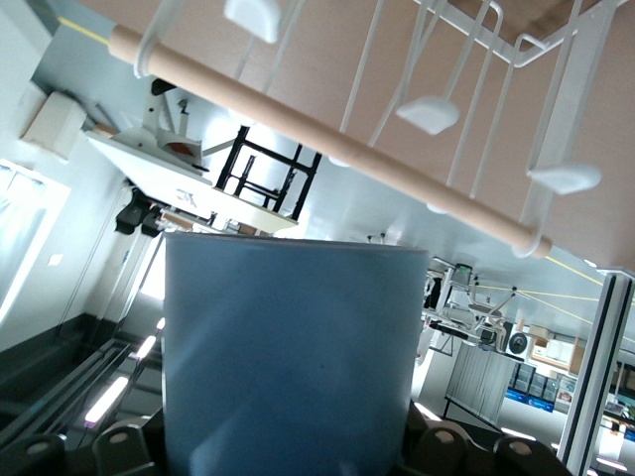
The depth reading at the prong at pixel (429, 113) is 22.9 centimetres.
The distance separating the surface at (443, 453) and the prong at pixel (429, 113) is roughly 18.8 centimetres.
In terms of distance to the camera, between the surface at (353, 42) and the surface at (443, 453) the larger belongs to the surface at (353, 42).
